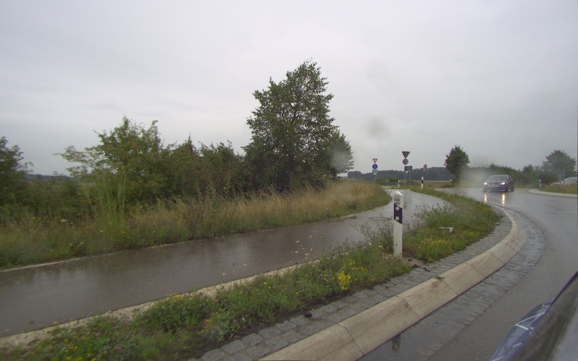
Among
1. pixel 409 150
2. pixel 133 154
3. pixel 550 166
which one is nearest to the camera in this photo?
pixel 133 154

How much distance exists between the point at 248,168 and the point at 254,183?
0.86 metres

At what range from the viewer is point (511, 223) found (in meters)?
7.83

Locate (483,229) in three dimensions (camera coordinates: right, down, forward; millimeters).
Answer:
(4548, 1166, 6862)

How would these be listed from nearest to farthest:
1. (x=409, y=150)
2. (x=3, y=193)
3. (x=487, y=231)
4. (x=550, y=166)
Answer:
1. (x=487, y=231)
2. (x=3, y=193)
3. (x=409, y=150)
4. (x=550, y=166)

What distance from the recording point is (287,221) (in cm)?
766

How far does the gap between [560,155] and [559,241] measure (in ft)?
157

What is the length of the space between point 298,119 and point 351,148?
879 inches

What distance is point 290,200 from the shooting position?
9.79m

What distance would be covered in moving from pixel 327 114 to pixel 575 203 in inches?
464

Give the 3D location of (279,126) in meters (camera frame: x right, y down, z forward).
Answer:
(-0.23, -1.96, 11.97)

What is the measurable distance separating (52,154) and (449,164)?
157ft

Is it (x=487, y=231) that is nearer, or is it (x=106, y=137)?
(x=487, y=231)

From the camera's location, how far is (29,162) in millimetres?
8387

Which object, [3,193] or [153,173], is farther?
[153,173]

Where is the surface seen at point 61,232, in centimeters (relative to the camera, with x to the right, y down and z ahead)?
(-381, 92, 508)

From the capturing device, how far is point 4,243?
4.57 m

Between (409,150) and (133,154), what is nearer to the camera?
(133,154)

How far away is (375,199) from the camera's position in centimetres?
1225

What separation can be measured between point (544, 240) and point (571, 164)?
47.5 m

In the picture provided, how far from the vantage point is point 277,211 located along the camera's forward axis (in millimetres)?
8064

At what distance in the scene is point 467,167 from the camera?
4408 centimetres

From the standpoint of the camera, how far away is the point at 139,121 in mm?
11210
